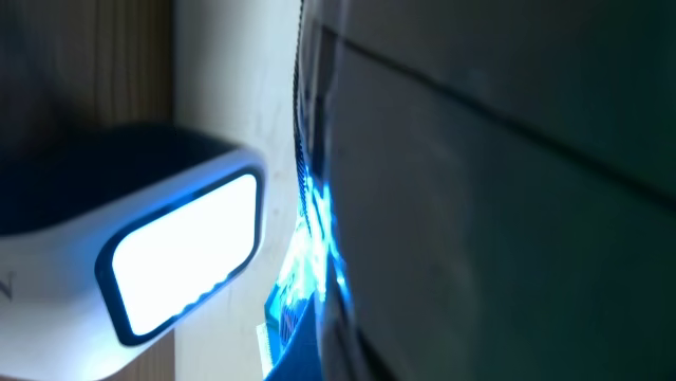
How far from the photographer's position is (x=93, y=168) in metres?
0.154

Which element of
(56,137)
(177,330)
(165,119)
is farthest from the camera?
(177,330)

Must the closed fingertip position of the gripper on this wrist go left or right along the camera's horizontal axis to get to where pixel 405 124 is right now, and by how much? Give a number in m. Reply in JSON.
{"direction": "right", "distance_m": 0.018}

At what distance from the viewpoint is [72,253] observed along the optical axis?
4.36 inches

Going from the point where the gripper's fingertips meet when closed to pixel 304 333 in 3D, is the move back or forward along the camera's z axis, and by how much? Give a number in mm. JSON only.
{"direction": "back", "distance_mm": 28}

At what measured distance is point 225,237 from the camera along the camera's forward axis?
0.171m

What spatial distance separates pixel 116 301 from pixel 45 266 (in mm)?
29

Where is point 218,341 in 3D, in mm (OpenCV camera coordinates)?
(-112, 146, 326)

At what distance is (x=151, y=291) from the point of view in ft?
0.466

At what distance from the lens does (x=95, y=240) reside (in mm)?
116

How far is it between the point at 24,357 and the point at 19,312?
27 millimetres

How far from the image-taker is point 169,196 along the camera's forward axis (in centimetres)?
13.8

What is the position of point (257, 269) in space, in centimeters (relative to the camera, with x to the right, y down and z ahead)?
(-6.2, 6.4, 27.5)

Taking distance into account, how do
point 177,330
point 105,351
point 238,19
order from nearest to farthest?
point 105,351, point 238,19, point 177,330

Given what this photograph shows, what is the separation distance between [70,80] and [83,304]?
0.334 ft

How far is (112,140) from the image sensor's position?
18.1 centimetres

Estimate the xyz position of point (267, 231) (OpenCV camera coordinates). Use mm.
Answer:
(-50, 31, 256)

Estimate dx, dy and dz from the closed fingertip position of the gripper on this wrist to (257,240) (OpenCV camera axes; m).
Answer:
(-0.045, -0.005, 0.104)

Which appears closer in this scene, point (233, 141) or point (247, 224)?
point (247, 224)

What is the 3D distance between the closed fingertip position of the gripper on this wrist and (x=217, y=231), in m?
0.090

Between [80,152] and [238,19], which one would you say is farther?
[238,19]

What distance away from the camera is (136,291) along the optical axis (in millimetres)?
135

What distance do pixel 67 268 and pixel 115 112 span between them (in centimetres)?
10.5

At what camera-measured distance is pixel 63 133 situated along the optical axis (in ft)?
0.518

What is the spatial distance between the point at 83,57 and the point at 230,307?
8.71 inches

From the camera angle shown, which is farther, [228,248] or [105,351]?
[228,248]
